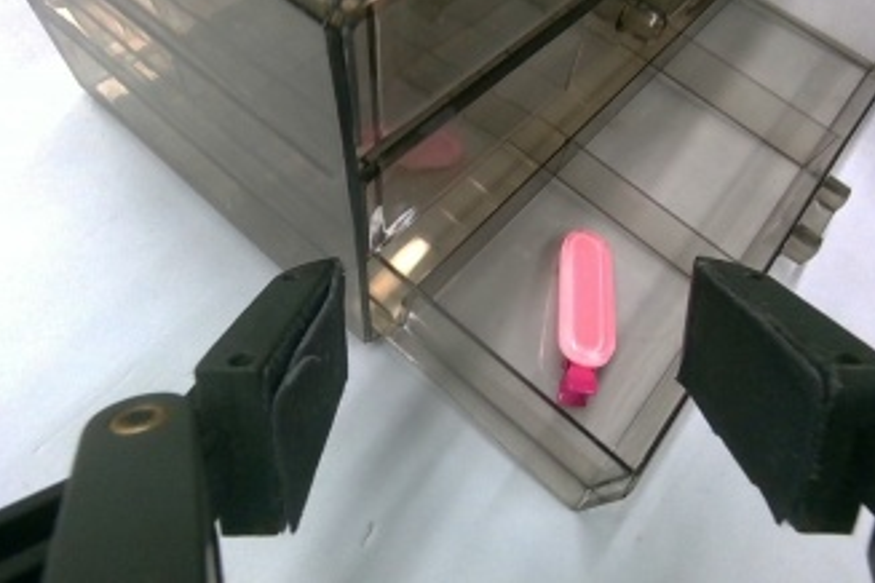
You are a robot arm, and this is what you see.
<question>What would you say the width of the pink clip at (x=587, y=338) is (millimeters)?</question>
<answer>roughly 15 millimeters</answer>
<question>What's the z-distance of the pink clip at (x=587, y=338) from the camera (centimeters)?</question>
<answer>Close to 15.2 centimeters.</answer>
